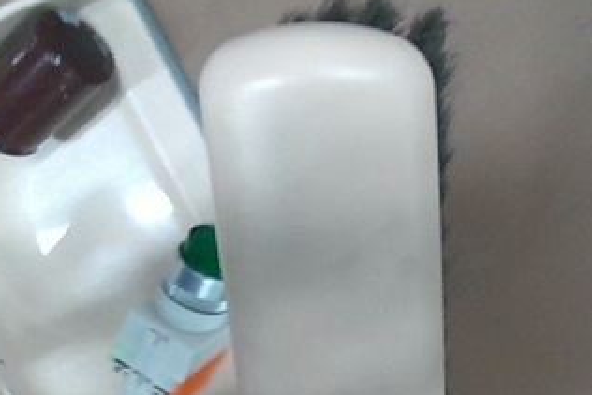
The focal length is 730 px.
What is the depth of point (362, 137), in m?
0.123
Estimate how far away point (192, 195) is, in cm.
29.4
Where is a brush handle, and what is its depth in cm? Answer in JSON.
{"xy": [317, 109], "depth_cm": 12.0}
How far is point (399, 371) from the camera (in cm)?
13.5
